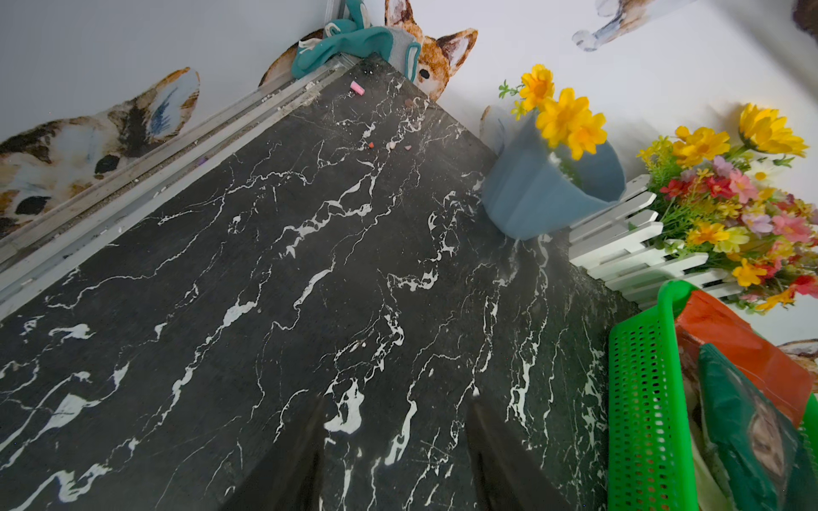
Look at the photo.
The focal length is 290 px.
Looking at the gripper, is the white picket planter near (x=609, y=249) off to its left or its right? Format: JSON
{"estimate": "right"}
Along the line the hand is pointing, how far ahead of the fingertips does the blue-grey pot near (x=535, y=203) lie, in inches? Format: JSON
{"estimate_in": 10.1}
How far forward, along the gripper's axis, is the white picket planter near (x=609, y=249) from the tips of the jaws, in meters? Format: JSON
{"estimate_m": 0.286}
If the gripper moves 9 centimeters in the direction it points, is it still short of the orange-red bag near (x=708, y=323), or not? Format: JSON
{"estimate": true}
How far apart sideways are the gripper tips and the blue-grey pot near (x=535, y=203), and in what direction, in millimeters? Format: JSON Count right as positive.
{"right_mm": 157}
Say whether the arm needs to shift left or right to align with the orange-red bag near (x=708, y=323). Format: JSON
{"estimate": "right"}
